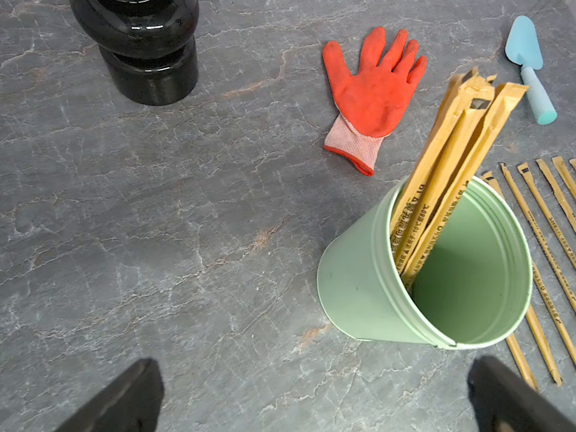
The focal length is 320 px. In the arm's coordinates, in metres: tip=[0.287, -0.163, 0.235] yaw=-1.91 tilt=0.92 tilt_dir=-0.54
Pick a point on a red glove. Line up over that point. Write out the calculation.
Red glove: pixel (373, 94)
Spot straight below the gripper: (248, 359)
Offset right in the image ≈ 0.136 m
Offset up in the image ≈ 0.290 m
Image right, in the arm's axes = (cos(yaw), sin(yaw)) = (cos(-1.91), sin(-1.91)) = (-0.333, -0.943)
Image up, in the arm's axes = (-sin(yaw), cos(yaw)) = (0.943, -0.333)
Move = offset right · image right + offset up · image up = 0.136 · (-0.333, -0.943) + 0.290 · (0.943, -0.333) = (0.228, -0.225) m
Target = tip + move = (0.287, -0.163) + (0.228, -0.225) = (0.515, -0.388) m
Length of the move = √(0.228² + (-0.225)²) = 0.320 m
Lined up already (within 0.02 m)? 0.320 ≥ 0.02, so no
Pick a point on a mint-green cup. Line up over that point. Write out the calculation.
Mint-green cup: pixel (465, 308)
Spot straight below the gripper: (248, 359)
Offset right in the image ≈ 0.148 m
Offset up in the image ≈ 0.033 m
Image right, in the arm's axes = (cos(yaw), sin(yaw)) = (cos(-1.91), sin(-1.91)) = (-0.333, -0.943)
Image up, in the arm's axes = (-sin(yaw), cos(yaw)) = (0.943, -0.333)
Move = offset right · image right + offset up · image up = 0.148 · (-0.333, -0.943) + 0.033 · (0.943, -0.333) = (-0.018, -0.151) m
Target = tip + move = (0.287, -0.163) + (-0.018, -0.151) = (0.269, -0.314) m
Length of the move = √((-0.018)² + (-0.151)²) = 0.152 m
Lined up already (within 0.02 m)? 0.152 ≥ 0.02, so no
